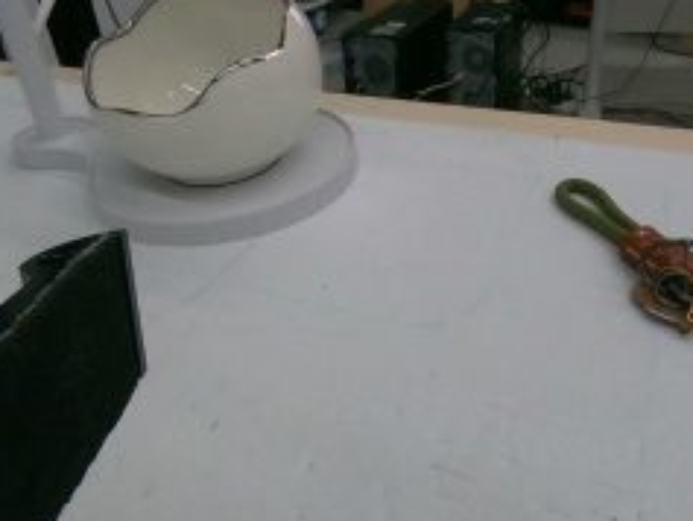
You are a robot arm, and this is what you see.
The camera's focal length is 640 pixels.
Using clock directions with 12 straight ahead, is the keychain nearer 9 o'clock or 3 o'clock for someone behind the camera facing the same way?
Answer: 3 o'clock
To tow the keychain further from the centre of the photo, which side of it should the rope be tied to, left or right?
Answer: right
